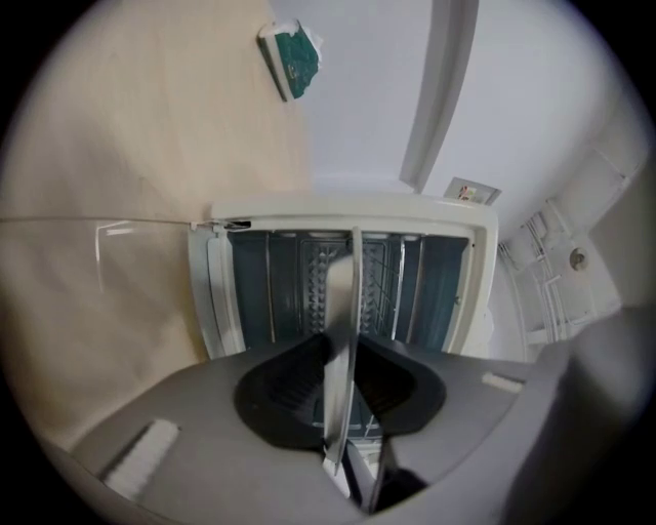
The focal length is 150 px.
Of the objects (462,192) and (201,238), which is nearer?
(201,238)

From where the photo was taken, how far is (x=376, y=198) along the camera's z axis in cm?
9.8

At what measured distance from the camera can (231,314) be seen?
12.5 centimetres

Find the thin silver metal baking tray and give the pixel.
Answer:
[337, 309]

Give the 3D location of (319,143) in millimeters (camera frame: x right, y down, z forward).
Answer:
(-75, -794, 878)

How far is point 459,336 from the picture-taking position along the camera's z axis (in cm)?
11.1

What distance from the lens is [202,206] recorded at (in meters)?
0.118

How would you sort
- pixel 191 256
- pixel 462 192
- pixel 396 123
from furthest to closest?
pixel 462 192
pixel 396 123
pixel 191 256

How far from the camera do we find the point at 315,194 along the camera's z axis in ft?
0.330

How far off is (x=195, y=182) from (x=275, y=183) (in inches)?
7.22

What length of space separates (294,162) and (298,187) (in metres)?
0.073

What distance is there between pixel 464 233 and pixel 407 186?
3.977 feet

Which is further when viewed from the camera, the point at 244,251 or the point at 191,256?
the point at 244,251

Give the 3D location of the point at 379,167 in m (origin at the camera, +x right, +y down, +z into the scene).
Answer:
(0.363, -0.700, 1.012)

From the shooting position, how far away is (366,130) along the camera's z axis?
78.1 cm

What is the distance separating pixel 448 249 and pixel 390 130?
1.066 metres

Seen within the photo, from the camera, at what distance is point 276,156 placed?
0.259 meters

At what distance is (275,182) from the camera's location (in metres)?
0.269
